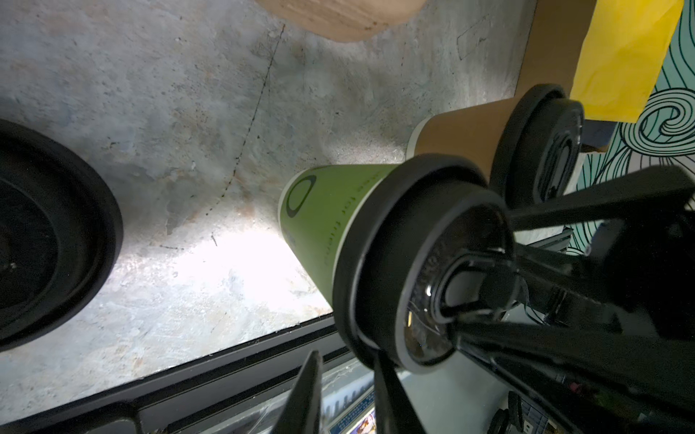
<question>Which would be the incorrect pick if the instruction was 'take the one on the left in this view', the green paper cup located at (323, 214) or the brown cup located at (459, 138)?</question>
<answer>the brown cup</answer>
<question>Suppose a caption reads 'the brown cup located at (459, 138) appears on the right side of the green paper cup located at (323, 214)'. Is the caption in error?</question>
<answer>no</answer>
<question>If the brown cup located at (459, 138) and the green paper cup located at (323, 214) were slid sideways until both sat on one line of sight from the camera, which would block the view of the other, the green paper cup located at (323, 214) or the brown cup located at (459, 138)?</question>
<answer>the green paper cup</answer>
